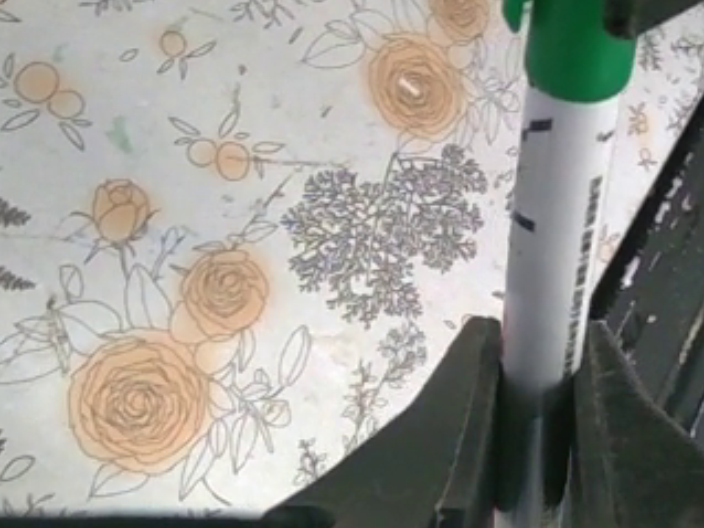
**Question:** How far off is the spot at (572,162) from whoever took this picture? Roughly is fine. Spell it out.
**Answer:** Ten centimetres

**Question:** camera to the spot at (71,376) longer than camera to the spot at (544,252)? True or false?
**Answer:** True

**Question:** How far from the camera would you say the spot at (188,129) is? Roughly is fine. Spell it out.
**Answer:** Thirty-two centimetres

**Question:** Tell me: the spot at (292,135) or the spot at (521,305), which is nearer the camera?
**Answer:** The spot at (521,305)

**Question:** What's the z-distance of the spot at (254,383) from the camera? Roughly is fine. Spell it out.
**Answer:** Thirty-one centimetres

